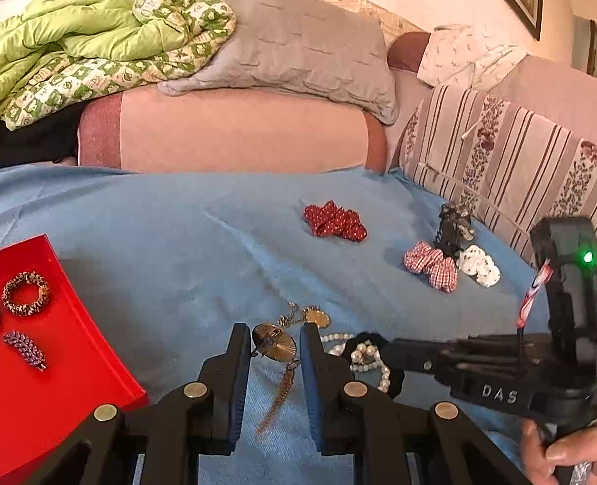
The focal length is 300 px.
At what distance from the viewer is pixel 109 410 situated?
0.06 m

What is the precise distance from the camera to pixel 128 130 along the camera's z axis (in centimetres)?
50.5

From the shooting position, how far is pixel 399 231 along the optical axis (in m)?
0.52

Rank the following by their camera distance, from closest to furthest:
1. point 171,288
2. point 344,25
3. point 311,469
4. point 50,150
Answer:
point 311,469, point 171,288, point 50,150, point 344,25

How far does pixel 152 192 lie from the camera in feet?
1.49

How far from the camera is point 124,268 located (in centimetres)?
28.9

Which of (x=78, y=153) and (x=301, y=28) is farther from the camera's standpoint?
(x=301, y=28)

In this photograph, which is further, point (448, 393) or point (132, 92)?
point (132, 92)

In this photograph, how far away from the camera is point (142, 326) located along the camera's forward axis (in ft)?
0.77

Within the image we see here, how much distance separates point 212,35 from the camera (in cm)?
51.0

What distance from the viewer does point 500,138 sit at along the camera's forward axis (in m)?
0.56

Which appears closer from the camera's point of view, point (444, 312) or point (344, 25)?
point (444, 312)

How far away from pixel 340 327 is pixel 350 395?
0.23m

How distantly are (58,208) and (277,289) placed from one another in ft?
1.19

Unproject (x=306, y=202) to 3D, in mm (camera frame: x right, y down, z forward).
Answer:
(16, -74, 545)

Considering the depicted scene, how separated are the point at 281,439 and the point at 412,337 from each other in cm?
19.0

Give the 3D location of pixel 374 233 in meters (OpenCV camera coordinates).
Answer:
(0.130, -0.015, 0.496)

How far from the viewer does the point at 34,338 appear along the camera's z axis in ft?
0.56

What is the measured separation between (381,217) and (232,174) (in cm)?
30.8

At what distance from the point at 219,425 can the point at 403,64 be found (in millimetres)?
1141

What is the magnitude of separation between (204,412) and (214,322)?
20.2 centimetres

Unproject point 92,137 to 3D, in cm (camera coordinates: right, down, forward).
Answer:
(-42.1, -22.5, 48.5)

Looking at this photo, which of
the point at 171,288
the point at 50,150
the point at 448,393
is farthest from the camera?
the point at 50,150
